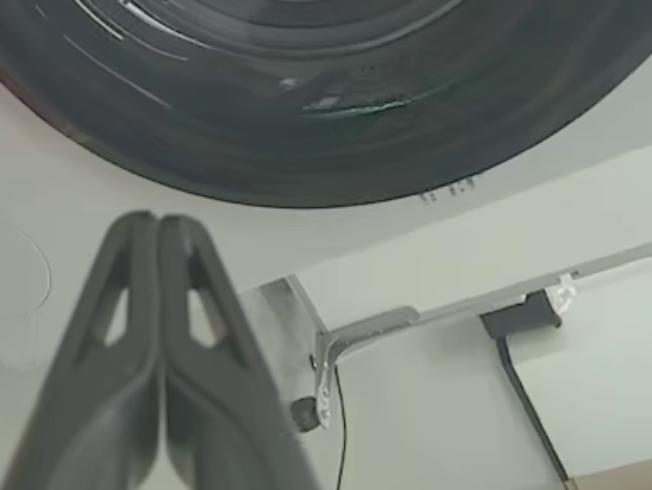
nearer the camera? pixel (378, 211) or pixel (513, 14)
pixel (513, 14)
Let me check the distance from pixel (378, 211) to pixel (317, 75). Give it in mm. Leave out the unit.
93
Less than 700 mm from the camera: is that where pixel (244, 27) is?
Yes
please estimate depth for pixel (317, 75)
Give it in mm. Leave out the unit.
451
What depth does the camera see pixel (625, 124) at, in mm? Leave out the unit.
464
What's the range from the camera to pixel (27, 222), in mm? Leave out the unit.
538
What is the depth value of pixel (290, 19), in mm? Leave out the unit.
451
